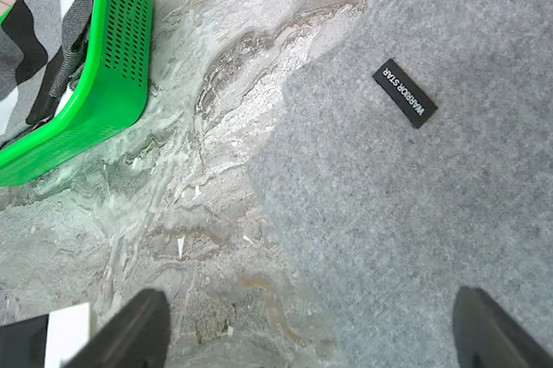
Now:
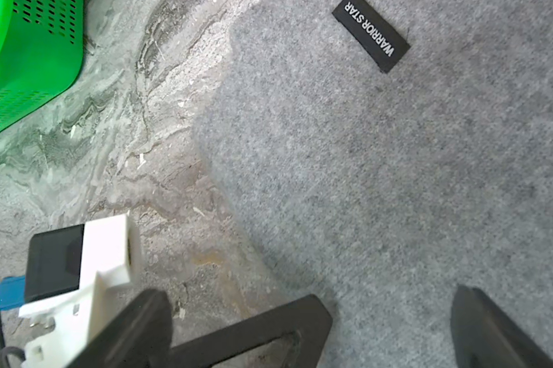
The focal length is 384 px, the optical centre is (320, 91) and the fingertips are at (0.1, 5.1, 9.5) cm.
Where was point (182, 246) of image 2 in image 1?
[231, 270]
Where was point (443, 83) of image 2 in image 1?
[464, 139]
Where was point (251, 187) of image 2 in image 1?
[300, 219]
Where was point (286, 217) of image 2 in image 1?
[330, 245]
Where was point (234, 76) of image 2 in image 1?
[287, 123]
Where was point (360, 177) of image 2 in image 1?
[394, 214]
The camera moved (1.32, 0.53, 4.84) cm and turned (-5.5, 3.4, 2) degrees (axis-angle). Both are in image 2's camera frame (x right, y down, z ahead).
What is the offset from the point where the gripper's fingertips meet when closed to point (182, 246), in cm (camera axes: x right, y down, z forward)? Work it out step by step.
Match in image 1: (231, 270)
Lens distortion: small
With the camera's turn undone = (231, 270) rotated by (5.5, -3.4, -2) degrees = (216, 232)
Disparity in x = 216 - 182 = 34 px
Pixels from centre = 216 - 320 = -104 px
Depth = (focal length * move right - pixels from centre * move ahead) / disparity = (384 * 1.32 - (-104) * 4.84) / 34 = (506.88 - (-503.36)) / 34 = 1010.24 / 34 = 29.7 cm
Right of the camera: about -10.7 cm
Down from the camera: about 11.2 cm
Offset = (right, down, depth) - fingertips = (-10.7, 11.2, 29.7) - (0.1, 5.1, 9.5) = (-10.8, 6.1, 20.2) cm
Between the fingers? no
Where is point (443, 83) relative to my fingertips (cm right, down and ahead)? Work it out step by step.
Match in image 1: (464, 139)
Lens distortion: small, but non-square pixels can throw off triangulation
Estimated depth: about 18.1 cm
Right of the camera = (x - centre x) * depth / focal length = (443 - 320) * 18.1 / 384 = 5.8 cm
Down from the camera = (y - centre y) * depth / focal length = (83 - 91) * 18.1 / 384 = -0.4 cm
Offset = (right, down, depth) - fingertips = (5.8, -0.4, 18.1) - (0.1, 5.1, 9.5) = (5.7, -5.5, 8.6) cm
Between the fingers? no
